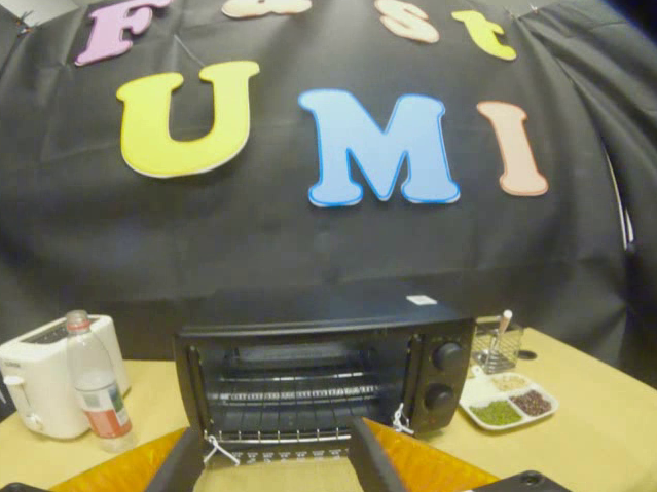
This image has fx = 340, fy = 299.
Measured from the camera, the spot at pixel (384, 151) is 74cm away.
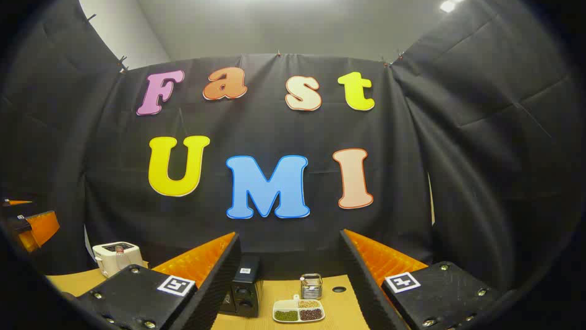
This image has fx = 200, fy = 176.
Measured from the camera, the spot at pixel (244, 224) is 74cm away.
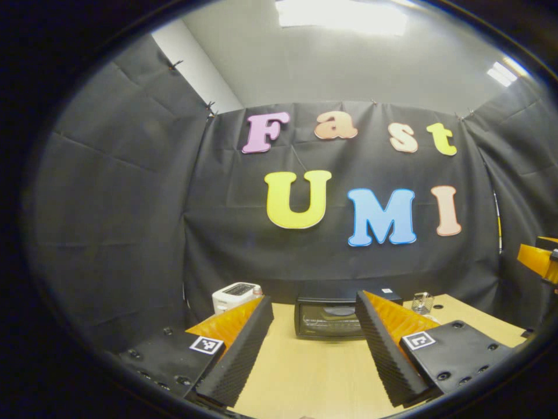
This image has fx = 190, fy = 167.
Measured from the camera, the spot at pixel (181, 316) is 78cm away.
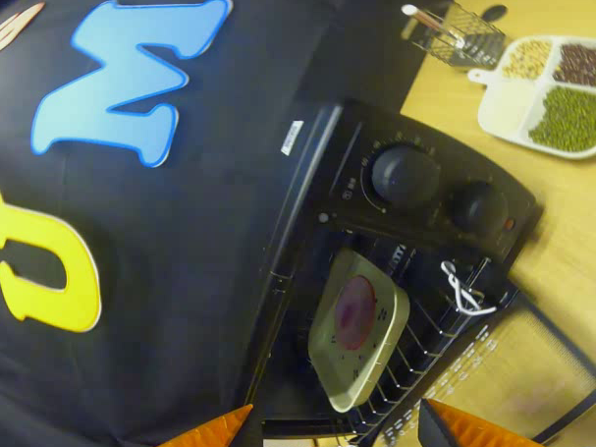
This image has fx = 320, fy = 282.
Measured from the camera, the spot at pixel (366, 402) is 24cm away.
